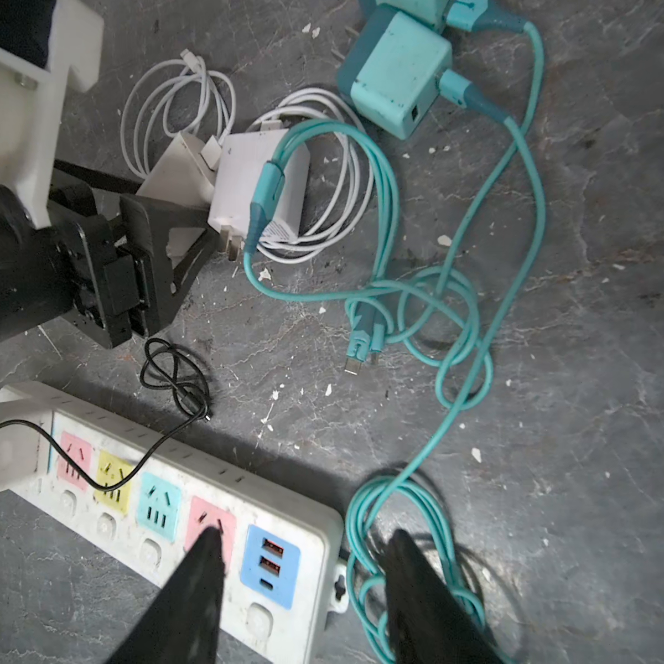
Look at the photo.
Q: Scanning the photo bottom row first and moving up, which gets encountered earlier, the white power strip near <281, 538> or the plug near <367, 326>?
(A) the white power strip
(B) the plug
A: (A) the white power strip
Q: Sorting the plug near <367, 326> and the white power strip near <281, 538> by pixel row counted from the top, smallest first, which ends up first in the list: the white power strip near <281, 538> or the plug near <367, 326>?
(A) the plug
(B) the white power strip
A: (A) the plug
